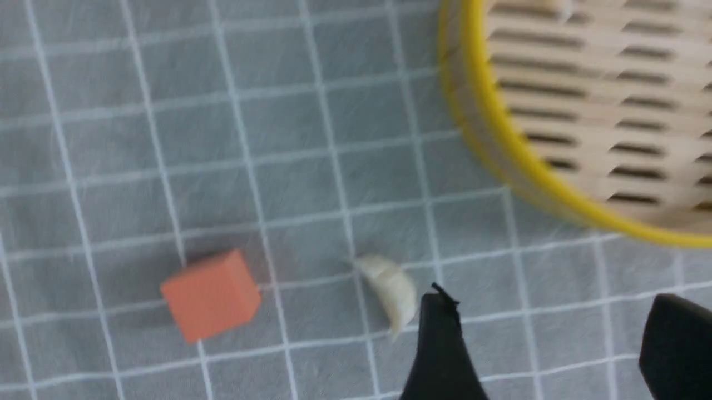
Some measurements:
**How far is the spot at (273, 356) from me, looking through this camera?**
29.3 centimetres from the camera.

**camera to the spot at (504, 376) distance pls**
About 30.3 centimetres from the camera.

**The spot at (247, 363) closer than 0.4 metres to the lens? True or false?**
True.

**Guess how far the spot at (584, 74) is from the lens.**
Around 26.7 centimetres.

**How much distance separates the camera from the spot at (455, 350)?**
About 9.1 centimetres from the camera.

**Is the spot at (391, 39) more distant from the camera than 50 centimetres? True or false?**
False.

